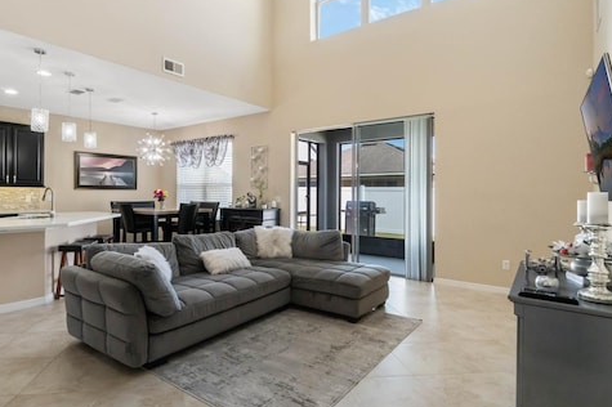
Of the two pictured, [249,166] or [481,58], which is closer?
[481,58]

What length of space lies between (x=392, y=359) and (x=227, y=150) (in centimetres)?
558

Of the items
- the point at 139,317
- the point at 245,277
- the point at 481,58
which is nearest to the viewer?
the point at 139,317

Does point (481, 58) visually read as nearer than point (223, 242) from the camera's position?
No

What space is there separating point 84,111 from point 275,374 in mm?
6389

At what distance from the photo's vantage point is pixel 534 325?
1.93m

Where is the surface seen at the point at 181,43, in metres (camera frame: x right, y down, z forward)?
(-1.83, -2.33, 4.88)

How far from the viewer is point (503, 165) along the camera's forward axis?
4.66m

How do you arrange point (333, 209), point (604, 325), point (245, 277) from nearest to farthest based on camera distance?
point (604, 325) → point (245, 277) → point (333, 209)

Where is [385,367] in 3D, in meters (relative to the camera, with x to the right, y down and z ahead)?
(0.56, 1.18, 2.65)

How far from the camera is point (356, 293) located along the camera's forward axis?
343cm

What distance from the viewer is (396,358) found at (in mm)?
2796

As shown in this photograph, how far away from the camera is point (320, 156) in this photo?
786cm

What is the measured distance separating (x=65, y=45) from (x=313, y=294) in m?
3.81

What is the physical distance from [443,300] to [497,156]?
1925 millimetres

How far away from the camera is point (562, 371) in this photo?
185 centimetres

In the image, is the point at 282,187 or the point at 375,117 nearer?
the point at 375,117

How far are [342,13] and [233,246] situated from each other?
14.6 ft

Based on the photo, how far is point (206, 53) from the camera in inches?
208

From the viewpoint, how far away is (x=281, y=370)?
8.24ft

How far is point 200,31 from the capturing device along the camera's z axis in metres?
5.17

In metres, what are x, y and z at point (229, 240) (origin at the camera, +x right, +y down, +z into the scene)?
(-0.92, 0.43, 4.11)

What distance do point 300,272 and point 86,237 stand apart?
2.86 m
